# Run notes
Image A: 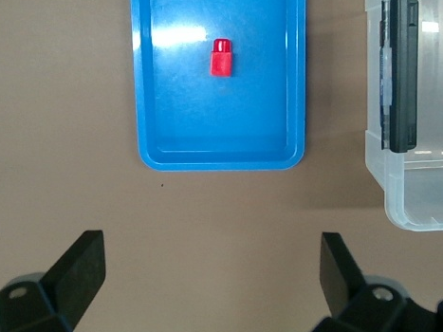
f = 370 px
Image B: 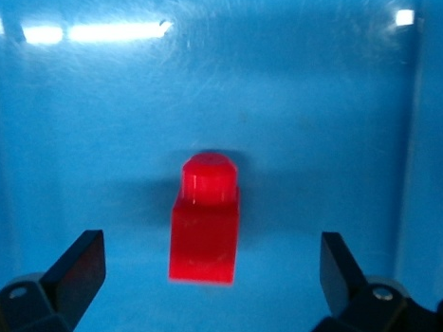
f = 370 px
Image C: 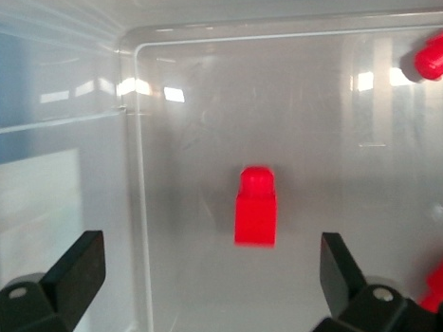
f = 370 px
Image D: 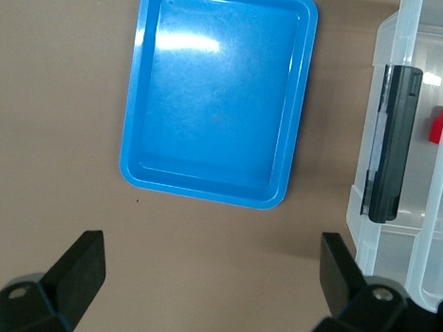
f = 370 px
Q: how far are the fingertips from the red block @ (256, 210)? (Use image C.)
4.5 inches
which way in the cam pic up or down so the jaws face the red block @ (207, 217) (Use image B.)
up
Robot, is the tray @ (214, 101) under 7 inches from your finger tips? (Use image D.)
no
